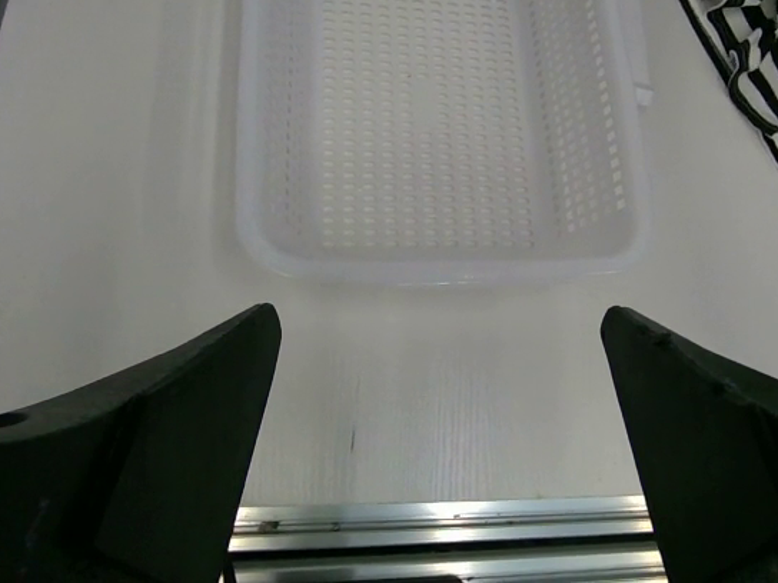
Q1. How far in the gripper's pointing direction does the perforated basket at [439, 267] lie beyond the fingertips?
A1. roughly 0.123 m

